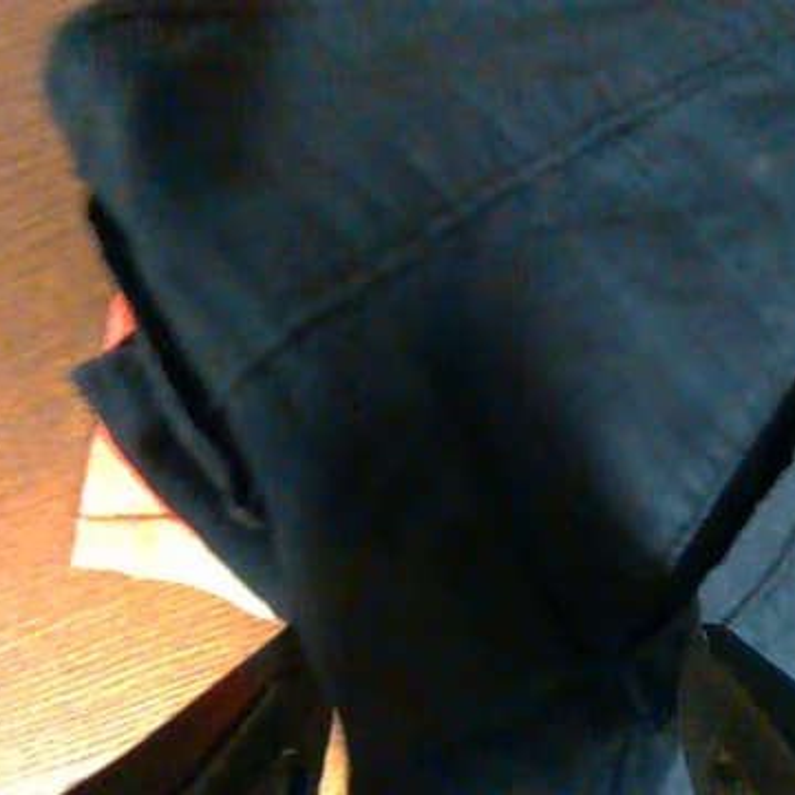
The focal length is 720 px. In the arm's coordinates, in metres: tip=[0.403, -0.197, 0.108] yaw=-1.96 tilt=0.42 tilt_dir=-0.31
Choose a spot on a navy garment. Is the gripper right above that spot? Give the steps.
Navy garment: at (676, 310)
Going straight down, the gripper lands at: (521, 520)
Error right in the image ≈ 0.043 m
Error up in the image ≈ 0.059 m
Image right, in the arm's axes = (cos(yaw), sin(yaw)) = (cos(-1.96), sin(-1.96)) = (-0.379, -0.925)
Image up, in the arm's axes = (-sin(yaw), cos(yaw)) = (0.925, -0.379)
Move = error right × image right + error up × image up = 0.043 × (-0.379, -0.925) + 0.059 × (0.925, -0.379) = (0.038, -0.062) m
Goal = tip + move = (0.403, -0.197) + (0.038, -0.062) = (0.441, -0.259) m
Length of the move = √(0.038² + (-0.062)²) = 0.073 m
Lined up (within 0.02 m)? 0.073 ≥ 0.02, so no
